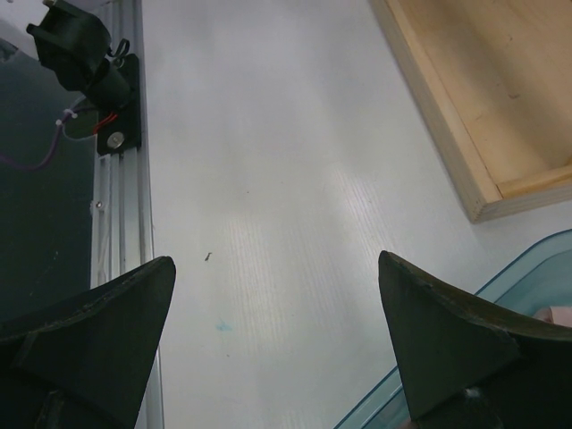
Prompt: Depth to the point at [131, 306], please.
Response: 10.8 centimetres.

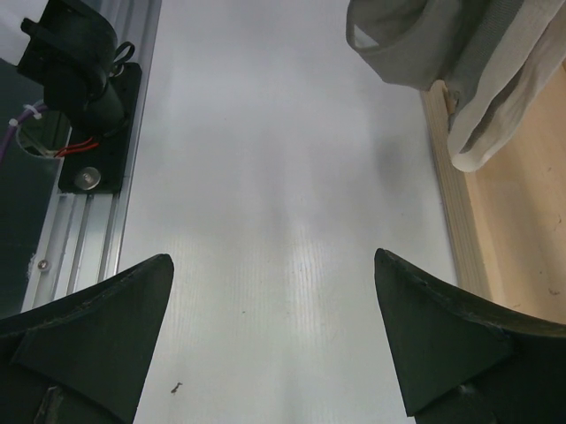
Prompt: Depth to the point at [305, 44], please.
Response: 51.4 centimetres.

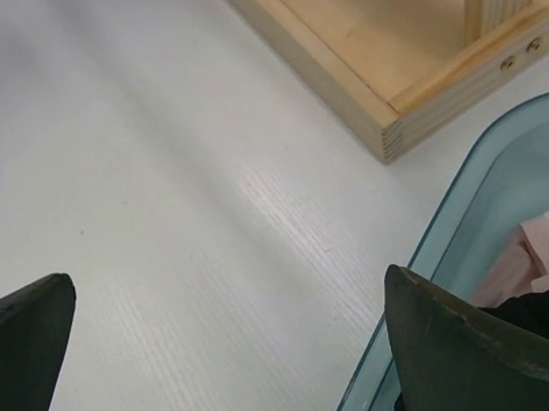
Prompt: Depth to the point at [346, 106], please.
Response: 40.7 centimetres.

